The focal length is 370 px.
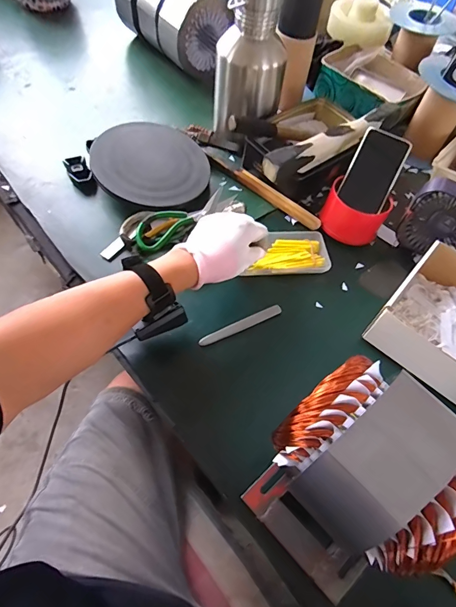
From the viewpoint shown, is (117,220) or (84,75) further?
(84,75)

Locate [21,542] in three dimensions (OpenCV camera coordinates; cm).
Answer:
(-27.1, 31.5, 48.3)

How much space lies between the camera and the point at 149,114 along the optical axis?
0.853m

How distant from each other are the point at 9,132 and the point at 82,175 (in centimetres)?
20.4

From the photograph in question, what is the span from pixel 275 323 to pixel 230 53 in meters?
0.478

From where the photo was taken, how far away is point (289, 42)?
77.2 centimetres

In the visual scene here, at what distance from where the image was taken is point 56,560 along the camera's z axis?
1.489 ft

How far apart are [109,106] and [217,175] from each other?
0.322 metres

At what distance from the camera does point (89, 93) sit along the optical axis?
84.2 cm

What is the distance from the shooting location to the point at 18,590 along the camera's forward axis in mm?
263

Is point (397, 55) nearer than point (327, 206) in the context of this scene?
No

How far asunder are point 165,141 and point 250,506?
1.945 ft

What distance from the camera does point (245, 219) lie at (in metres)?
0.504

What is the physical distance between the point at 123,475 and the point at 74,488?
6.8 centimetres

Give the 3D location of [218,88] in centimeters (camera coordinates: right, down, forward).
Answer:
(-1.6, -39.2, 71.2)

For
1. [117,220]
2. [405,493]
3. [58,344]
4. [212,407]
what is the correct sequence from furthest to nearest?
[117,220]
[212,407]
[58,344]
[405,493]

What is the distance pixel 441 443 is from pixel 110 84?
942 millimetres

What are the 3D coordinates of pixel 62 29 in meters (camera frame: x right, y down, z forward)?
(-0.418, -0.693, 1.011)

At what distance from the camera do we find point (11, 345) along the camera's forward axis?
341 mm

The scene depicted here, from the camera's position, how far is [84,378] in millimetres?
1298

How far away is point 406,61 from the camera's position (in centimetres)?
89.6

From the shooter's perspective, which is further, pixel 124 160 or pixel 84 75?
pixel 84 75

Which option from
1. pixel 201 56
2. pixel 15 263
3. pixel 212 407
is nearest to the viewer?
pixel 212 407
